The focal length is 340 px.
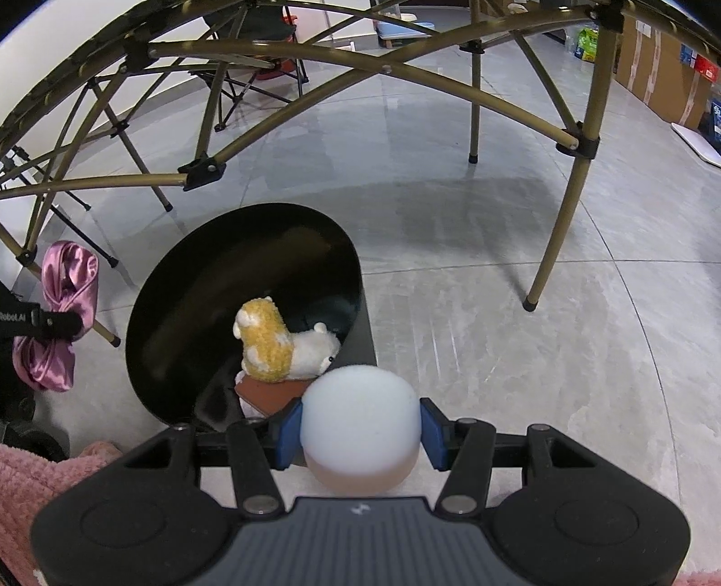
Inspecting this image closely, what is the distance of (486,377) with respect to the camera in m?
0.453

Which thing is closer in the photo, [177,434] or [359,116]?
[177,434]

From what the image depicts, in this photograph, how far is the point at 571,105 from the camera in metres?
0.952

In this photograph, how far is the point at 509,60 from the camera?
127.9cm

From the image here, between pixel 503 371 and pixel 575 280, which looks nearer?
pixel 503 371

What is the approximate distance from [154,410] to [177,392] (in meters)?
0.075

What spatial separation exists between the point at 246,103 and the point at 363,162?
31.68 inches

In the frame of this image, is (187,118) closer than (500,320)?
No

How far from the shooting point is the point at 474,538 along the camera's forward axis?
0.042 meters

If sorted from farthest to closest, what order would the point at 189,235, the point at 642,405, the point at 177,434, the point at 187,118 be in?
the point at 187,118, the point at 642,405, the point at 189,235, the point at 177,434

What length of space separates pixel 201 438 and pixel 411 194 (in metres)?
0.681

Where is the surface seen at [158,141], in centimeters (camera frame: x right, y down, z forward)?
(-89.3, -70.2, 120.2)

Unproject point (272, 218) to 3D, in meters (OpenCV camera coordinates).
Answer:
(-0.086, -0.073, 0.316)

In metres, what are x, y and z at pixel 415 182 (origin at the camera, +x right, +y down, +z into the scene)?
(0.122, -0.249, 0.720)

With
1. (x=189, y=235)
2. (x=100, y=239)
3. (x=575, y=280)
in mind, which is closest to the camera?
(x=189, y=235)

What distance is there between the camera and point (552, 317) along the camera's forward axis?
490 mm

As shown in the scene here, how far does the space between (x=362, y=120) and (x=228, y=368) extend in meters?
0.832

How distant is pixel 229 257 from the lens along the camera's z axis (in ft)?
1.134

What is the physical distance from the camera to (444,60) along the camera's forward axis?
4.196ft

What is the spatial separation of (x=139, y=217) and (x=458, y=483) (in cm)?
108.2

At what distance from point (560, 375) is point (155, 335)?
53.1 centimetres

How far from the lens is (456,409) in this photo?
17.08 inches

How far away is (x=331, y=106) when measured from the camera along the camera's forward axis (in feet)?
3.376
